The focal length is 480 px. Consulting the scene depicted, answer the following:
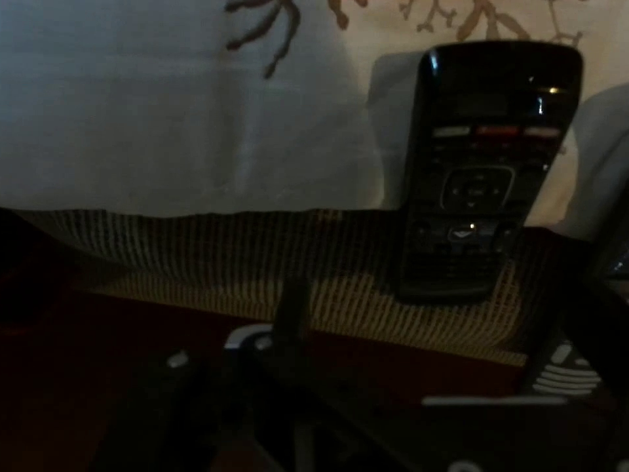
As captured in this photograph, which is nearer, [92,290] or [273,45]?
[273,45]

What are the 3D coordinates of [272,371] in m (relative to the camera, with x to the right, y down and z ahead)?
(-0.009, 0.029, 0.105)

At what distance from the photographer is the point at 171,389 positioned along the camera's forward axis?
0.328 ft

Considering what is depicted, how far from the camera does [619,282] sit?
218 millimetres

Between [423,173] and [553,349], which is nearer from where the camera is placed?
[423,173]

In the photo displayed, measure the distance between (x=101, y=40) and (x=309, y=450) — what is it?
150 mm

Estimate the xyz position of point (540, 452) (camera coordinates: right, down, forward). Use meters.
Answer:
(0.039, 0.038, 0.080)

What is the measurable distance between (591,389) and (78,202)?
304 millimetres

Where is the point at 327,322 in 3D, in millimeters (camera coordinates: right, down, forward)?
(9, 54, 300)

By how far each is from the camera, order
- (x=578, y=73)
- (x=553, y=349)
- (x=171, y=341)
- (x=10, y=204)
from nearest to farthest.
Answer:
(x=578, y=73) < (x=10, y=204) < (x=553, y=349) < (x=171, y=341)

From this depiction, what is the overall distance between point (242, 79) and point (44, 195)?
87 mm

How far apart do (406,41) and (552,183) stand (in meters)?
0.084

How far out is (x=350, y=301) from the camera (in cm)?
28.2

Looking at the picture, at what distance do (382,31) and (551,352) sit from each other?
0.204 metres

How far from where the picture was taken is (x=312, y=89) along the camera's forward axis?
17.6cm

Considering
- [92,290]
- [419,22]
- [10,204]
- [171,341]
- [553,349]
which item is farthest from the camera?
[171,341]

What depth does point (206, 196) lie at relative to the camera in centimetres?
19.5

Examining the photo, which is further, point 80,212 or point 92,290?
point 92,290

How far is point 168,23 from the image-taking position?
0.558 feet

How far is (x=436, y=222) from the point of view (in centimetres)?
19.7

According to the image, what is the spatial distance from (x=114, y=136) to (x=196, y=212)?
0.140ft

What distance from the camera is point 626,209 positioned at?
7.30 inches

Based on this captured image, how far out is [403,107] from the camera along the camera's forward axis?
178mm
